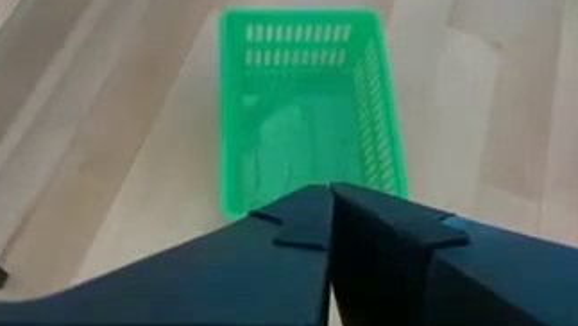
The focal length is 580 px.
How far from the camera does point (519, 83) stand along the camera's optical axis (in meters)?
0.48

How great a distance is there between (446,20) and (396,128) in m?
0.17

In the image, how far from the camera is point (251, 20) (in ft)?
1.37

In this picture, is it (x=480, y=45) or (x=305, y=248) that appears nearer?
(x=305, y=248)

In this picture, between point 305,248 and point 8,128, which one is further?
point 8,128

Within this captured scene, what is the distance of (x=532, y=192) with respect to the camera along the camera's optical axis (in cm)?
43.8

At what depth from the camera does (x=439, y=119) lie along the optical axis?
17.96 inches

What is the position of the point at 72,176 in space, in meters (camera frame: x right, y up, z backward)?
(-0.153, -0.009, -0.404)

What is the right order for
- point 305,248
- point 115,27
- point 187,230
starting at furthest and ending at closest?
point 115,27 → point 187,230 → point 305,248

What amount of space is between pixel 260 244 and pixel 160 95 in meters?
0.39

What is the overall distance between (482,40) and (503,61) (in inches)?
1.03

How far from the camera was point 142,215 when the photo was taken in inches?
15.65

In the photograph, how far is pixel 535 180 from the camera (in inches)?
17.42

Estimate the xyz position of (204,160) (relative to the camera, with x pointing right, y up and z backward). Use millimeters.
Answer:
(-61, 3, -420)

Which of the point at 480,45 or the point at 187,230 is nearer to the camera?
the point at 187,230

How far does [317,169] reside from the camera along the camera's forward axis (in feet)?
1.40

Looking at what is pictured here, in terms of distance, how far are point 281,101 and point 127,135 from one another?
11.9 cm

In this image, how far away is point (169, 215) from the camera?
1.311ft

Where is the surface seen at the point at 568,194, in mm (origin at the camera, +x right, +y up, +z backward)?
(208, -23, -440)

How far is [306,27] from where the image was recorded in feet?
1.40

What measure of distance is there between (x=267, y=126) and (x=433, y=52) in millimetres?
159

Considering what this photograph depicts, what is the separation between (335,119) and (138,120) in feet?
0.49

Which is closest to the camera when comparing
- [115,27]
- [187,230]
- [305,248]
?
[305,248]
